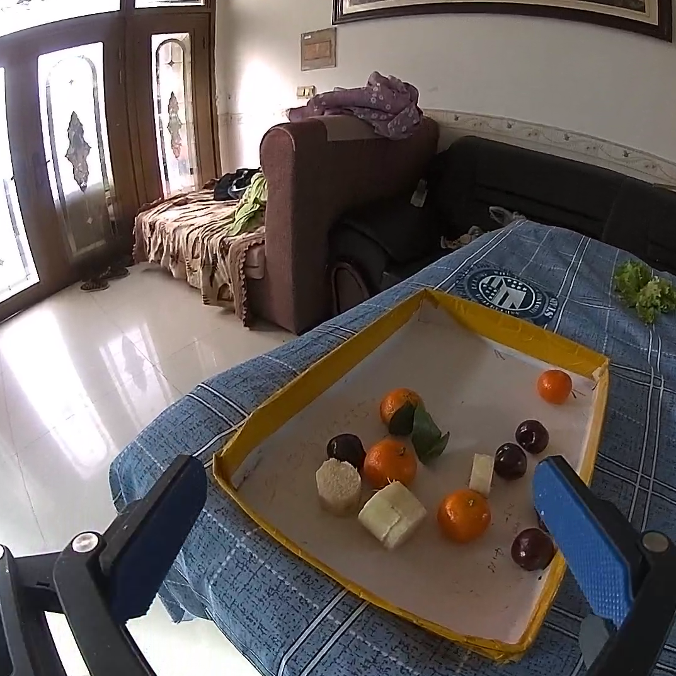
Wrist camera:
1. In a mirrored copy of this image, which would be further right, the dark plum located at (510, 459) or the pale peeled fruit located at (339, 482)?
The pale peeled fruit
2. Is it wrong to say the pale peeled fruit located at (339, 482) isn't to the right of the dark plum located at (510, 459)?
No
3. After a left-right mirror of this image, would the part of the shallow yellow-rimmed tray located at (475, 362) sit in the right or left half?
Left
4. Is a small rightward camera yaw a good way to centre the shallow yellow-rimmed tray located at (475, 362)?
Yes
